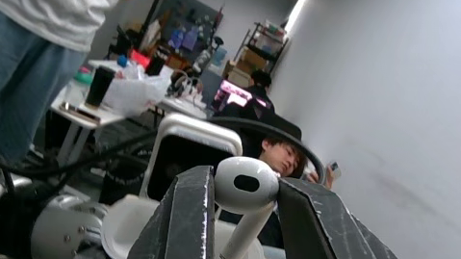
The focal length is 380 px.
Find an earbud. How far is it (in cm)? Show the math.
Location: (245, 180)
Edges: (246, 157), (246, 213)
Span in pixels = 213 − 157 = 56 px
Physical span ≈ 1.6 cm
Depth = focal length × physical span / span in pixels = 380 × 1.6 / 56 = 10.9 cm
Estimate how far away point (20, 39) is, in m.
1.083
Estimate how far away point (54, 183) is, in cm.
31.3
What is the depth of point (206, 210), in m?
0.073
